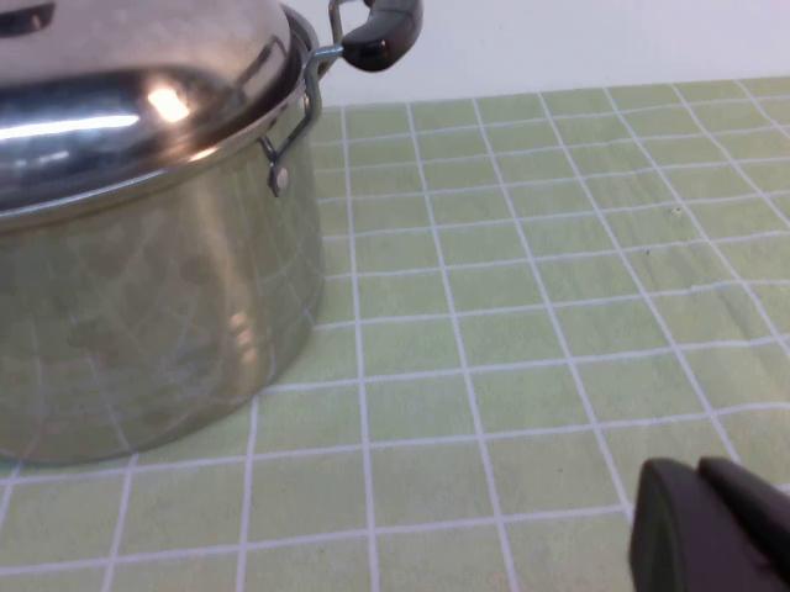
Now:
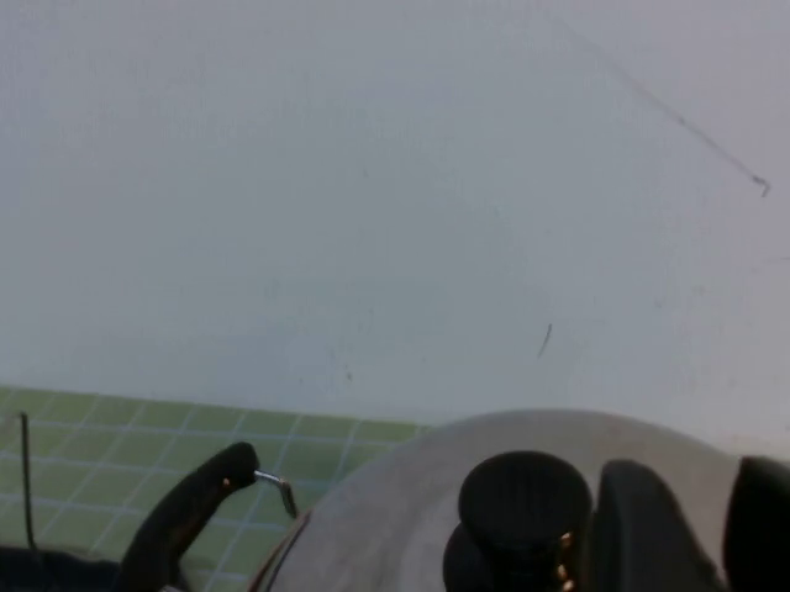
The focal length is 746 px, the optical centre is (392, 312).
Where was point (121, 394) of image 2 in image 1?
out of view
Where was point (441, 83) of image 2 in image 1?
out of view
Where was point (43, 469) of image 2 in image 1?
out of view
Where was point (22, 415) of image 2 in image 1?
out of view
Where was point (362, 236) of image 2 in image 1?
out of view
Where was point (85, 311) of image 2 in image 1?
out of view
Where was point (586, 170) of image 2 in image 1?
out of view
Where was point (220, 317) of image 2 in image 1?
out of view
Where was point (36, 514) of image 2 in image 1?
out of view
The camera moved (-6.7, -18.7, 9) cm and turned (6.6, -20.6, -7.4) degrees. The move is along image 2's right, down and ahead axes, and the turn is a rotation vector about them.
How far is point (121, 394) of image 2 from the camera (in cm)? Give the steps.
Match in image 1: out of view, so can't triangulate
Estimated depth ≈ 57.7 cm
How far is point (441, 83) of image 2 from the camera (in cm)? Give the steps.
Match in image 1: out of view, so can't triangulate
Estimated depth ≈ 38.4 cm
